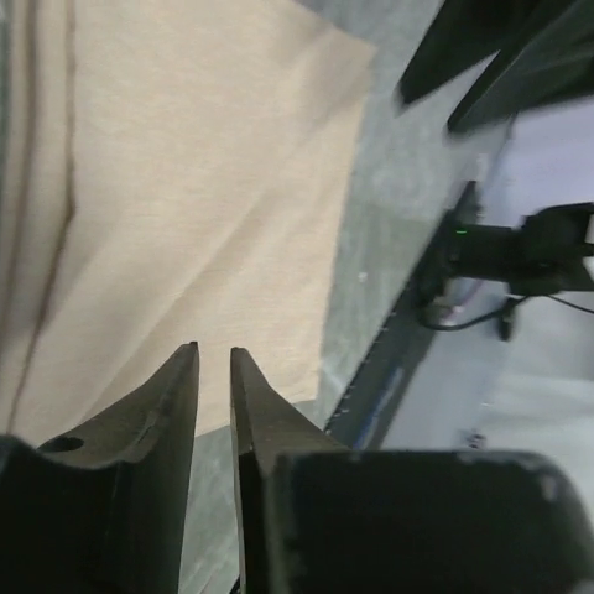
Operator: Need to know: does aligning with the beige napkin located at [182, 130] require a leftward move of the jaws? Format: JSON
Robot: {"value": true}
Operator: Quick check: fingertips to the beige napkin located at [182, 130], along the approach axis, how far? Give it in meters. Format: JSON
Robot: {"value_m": 0.128}
